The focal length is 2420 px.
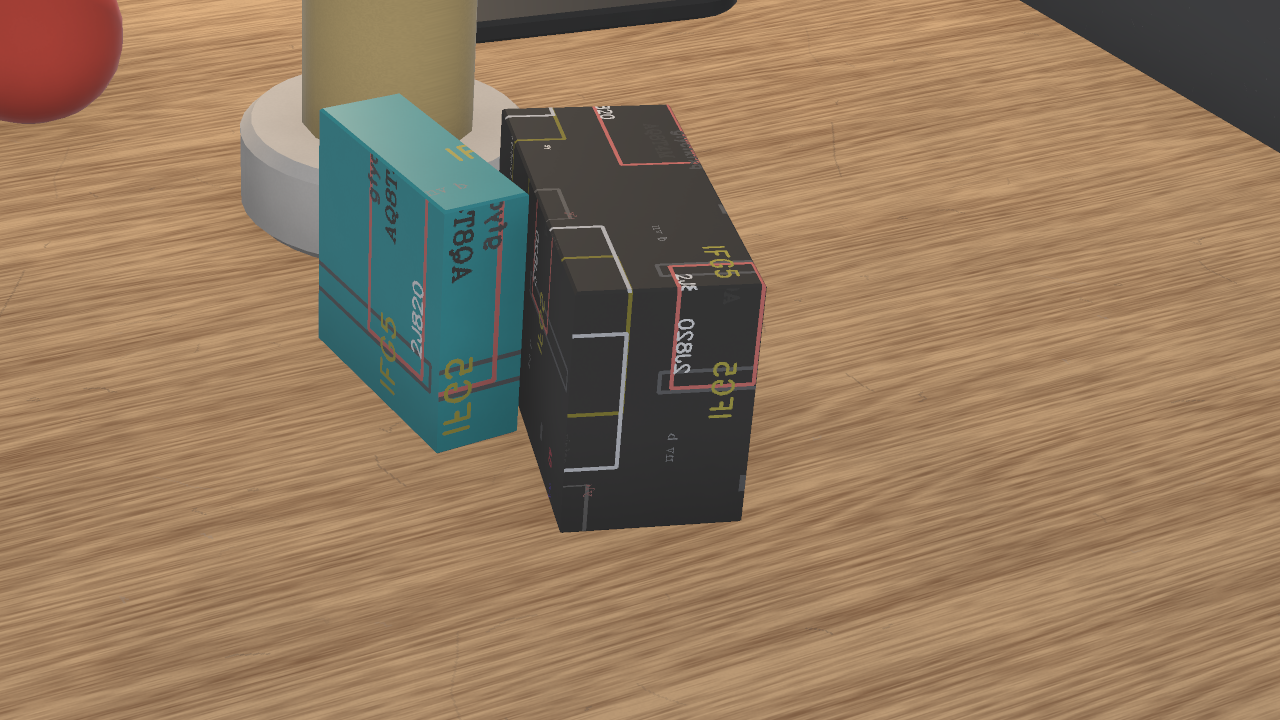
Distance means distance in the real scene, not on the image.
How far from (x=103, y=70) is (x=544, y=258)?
0.275m

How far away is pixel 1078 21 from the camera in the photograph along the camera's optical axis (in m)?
1.085

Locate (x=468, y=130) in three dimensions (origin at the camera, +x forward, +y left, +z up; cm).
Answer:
(87.0, 6.2, 8.2)

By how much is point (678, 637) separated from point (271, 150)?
0.878 ft

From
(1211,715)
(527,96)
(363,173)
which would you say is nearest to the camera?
(1211,715)

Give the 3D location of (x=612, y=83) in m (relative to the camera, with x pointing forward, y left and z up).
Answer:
(1.004, 0.011, 0.115)

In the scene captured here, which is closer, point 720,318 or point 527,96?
point 720,318

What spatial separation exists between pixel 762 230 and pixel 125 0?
323 mm

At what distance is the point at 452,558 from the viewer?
2.305ft

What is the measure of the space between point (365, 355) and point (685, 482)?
124mm

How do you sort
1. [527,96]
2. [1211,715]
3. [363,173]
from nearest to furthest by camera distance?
[1211,715] → [363,173] → [527,96]

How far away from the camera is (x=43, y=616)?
66.5 centimetres

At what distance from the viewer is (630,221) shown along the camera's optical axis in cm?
71.6

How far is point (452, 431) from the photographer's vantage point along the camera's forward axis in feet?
2.456

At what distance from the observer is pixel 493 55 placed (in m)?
1.021

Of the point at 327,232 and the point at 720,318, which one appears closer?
the point at 720,318

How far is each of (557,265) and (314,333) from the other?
14.0 centimetres

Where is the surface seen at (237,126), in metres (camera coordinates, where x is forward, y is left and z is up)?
(0.943, 0.157, 0.091)

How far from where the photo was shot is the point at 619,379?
2.275ft

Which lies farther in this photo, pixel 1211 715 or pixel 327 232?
pixel 327 232

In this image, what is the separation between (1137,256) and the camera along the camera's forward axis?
2.955ft

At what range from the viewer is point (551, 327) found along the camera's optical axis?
2.341ft

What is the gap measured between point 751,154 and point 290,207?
200 mm
